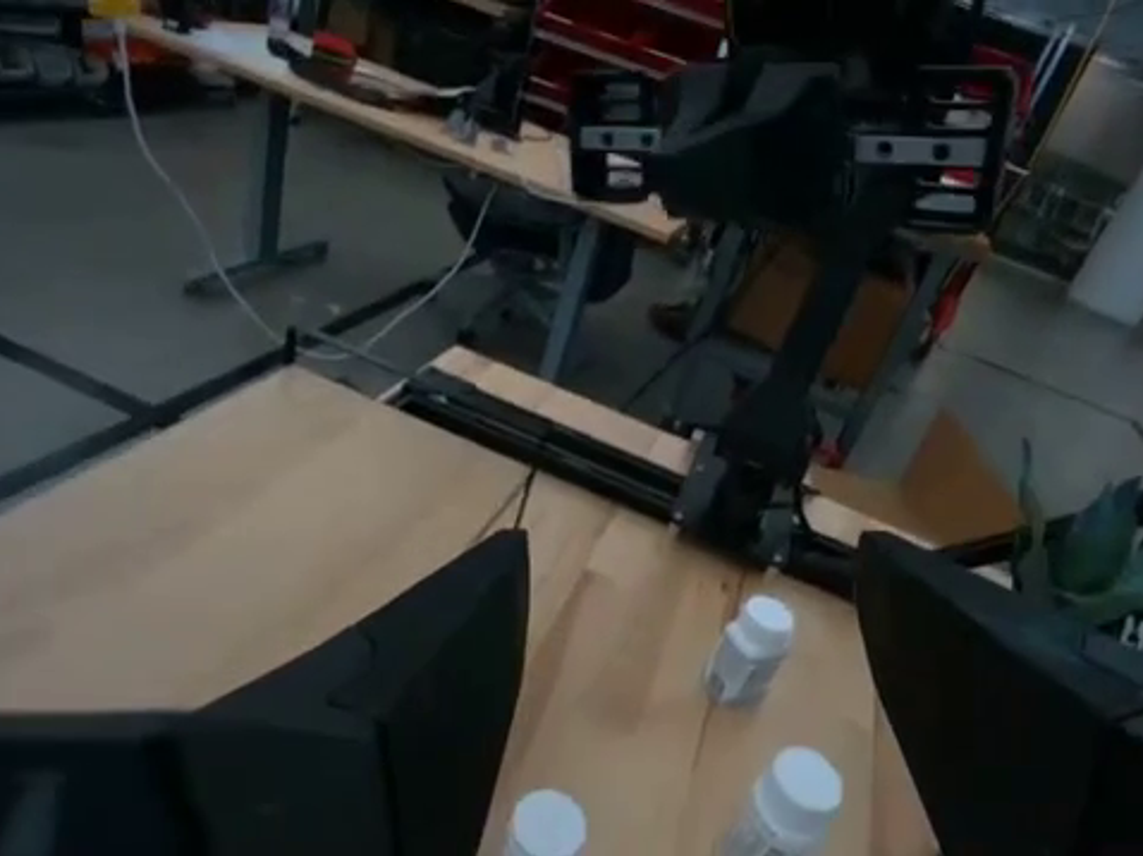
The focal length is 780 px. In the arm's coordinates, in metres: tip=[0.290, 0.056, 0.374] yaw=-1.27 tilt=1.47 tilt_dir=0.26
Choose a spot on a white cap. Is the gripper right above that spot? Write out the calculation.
White cap: at (546, 814)
Going straight down, the gripper lands: below the image
Gap right in the image ≈ 0.032 m
Gap up in the image ≈ 0.184 m
Image right, in the arm's axes = (cos(yaw), sin(yaw)) = (cos(-1.27), sin(-1.27)) = (0.296, -0.955)
Image up, in the arm's axes = (-sin(yaw), cos(yaw)) = (0.955, 0.296)
Move = gap right × image right + gap up × image up = 0.032 × (0.296, -0.955) + 0.184 × (0.955, 0.296) = (0.185, 0.024) m
New position = tip + move = (0.290, 0.056) + (0.185, 0.024) = (0.475, 0.080) m
Distance to move = √(0.185² + 0.024²) = 0.187 m
Lined up (within 0.02 m)? 0.187 ≥ 0.02, so no
